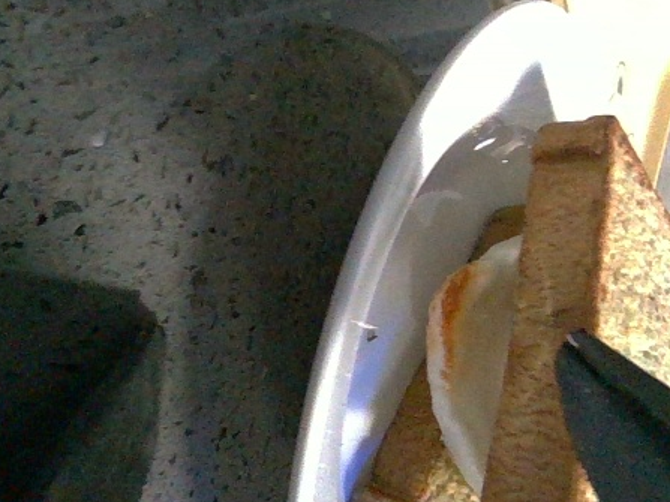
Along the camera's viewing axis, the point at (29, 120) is 8 cm out.
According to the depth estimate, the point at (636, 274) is 15 cm from the camera.
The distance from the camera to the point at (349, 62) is 14 cm.
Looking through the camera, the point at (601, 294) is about 14 cm away.
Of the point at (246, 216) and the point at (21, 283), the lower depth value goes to the point at (21, 283).
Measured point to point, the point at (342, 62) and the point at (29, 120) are 8 cm apart.
